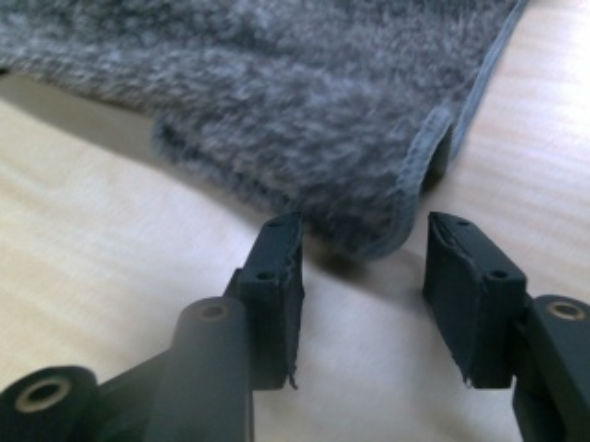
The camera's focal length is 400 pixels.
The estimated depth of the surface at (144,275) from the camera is 11.9 cm.
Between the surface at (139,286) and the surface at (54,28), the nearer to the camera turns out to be the surface at (139,286).
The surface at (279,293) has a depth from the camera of 7.0 cm.
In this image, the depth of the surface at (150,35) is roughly 15.5 cm.
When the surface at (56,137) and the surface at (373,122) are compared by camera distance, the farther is the surface at (56,137).
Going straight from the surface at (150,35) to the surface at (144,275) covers 9.3 cm.
